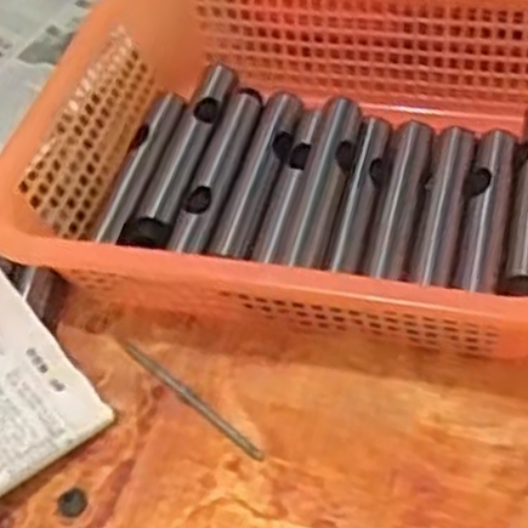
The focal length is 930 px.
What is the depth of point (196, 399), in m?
0.51
